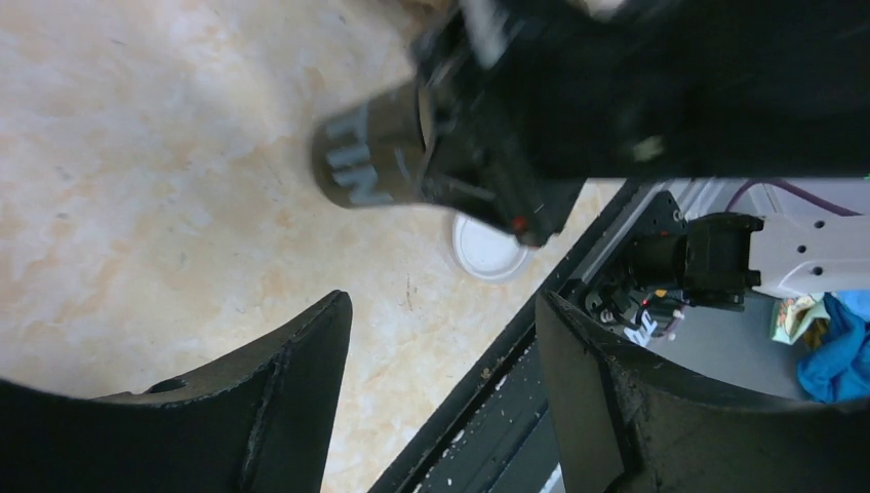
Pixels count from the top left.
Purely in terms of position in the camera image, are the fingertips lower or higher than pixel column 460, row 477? higher
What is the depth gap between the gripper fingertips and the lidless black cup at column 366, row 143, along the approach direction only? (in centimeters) 13.5 centimeters
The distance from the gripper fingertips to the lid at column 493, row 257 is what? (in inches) 11.1 inches
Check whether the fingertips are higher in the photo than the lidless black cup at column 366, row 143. no
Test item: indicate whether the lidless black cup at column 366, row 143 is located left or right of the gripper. left
